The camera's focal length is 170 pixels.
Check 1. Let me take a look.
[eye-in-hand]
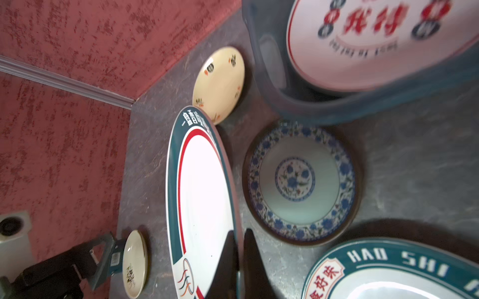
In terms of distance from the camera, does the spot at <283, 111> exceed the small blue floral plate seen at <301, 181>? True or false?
false
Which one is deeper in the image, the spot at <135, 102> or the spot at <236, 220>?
the spot at <135, 102>
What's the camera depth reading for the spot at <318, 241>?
18.4 centimeters
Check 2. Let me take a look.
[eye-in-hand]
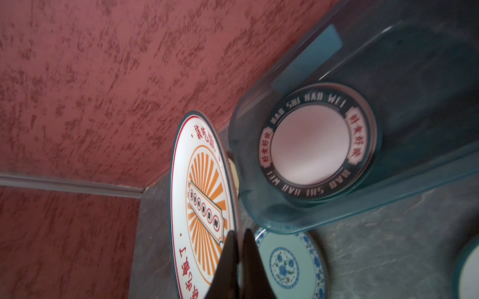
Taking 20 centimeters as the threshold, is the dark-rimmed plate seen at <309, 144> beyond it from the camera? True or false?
true
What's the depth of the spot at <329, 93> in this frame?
27.4 centimeters
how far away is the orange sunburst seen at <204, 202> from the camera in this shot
15.5 centimeters
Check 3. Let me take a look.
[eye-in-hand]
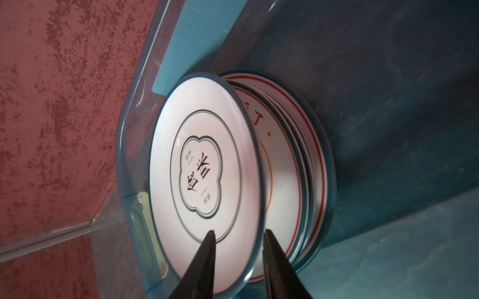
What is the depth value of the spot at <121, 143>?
20.8 centimeters
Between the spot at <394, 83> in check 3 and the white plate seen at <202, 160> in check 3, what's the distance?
14.8 centimeters
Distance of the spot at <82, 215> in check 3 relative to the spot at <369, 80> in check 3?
89.6 centimeters
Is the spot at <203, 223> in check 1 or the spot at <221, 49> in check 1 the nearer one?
the spot at <203, 223> in check 1
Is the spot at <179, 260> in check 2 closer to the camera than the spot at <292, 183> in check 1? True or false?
true
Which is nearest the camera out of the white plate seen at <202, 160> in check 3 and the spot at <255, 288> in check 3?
the white plate seen at <202, 160> in check 3
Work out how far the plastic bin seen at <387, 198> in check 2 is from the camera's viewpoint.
15.7 centimeters
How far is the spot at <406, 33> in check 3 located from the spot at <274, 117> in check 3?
9.9 centimeters
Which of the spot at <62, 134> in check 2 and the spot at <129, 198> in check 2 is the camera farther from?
the spot at <129, 198> in check 2
